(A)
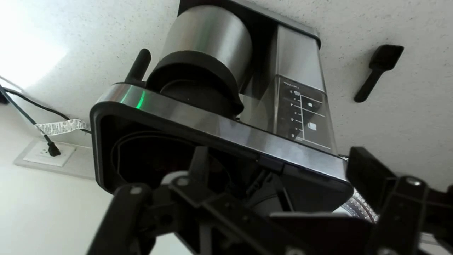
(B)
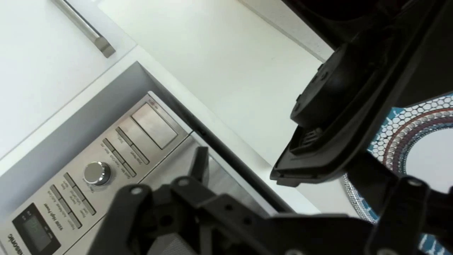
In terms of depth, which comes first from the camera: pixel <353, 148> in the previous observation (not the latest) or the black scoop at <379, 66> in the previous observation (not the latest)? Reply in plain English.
Pixel <353, 148> in the previous observation (not the latest) is in front.
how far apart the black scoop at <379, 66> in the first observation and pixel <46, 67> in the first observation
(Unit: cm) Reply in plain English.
Around 74.5 cm.
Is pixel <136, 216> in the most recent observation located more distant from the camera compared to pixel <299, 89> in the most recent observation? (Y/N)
N.
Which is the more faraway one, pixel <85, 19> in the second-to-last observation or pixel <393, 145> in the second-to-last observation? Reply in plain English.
I think pixel <393, 145> in the second-to-last observation.
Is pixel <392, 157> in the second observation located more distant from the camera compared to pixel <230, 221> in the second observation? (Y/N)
Y.
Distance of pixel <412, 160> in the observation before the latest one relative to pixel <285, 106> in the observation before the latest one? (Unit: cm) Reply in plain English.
Approximately 57.7 cm.
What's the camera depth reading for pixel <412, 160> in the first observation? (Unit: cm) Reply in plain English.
Roughly 68.6 cm.
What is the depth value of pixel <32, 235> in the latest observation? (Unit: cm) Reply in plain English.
Approximately 30.9 cm.
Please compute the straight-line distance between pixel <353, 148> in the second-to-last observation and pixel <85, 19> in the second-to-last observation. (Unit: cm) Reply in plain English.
Roughly 57.3 cm in a straight line.
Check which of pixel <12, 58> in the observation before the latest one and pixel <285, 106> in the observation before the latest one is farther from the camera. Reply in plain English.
Pixel <12, 58> in the observation before the latest one is the more distant one.
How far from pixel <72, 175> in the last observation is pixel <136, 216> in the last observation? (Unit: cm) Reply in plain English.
The distance is about 28.7 cm.
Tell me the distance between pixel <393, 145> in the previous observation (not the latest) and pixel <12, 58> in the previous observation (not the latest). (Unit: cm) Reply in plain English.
That's roughly 97.2 cm.
